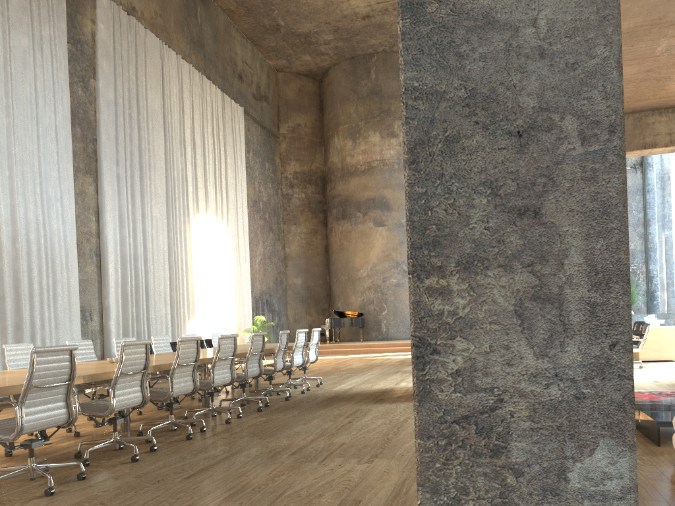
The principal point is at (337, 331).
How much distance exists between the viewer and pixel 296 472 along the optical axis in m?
4.31

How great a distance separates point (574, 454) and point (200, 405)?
298 inches

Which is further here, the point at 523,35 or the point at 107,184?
the point at 107,184

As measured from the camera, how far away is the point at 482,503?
1244mm

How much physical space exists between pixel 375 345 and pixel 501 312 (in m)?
19.4

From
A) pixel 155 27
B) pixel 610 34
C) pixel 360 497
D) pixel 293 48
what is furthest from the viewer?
pixel 293 48

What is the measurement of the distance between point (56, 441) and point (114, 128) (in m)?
9.51

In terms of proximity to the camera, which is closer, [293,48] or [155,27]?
[155,27]

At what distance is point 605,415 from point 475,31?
843 millimetres

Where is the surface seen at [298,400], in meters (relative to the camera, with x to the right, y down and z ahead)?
(-0.56, 1.00, 8.43)

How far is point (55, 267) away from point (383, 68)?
1621cm

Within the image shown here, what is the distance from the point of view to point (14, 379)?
460 cm

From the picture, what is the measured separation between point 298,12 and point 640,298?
14.3 meters

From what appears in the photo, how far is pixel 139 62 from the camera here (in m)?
14.1

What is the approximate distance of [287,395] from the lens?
27.5 feet

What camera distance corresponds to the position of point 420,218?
4.15 ft

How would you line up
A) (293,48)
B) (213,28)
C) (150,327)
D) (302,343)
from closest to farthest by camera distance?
(302,343) < (150,327) < (213,28) < (293,48)

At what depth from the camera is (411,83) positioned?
1263 mm

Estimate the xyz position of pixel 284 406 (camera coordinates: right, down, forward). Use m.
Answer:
(-0.72, 1.02, 7.81)

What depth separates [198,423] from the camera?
266 inches

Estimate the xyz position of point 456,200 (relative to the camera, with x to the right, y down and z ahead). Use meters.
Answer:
(0.26, -0.28, 1.24)

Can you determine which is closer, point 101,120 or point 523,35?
point 523,35

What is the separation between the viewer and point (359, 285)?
2305 centimetres
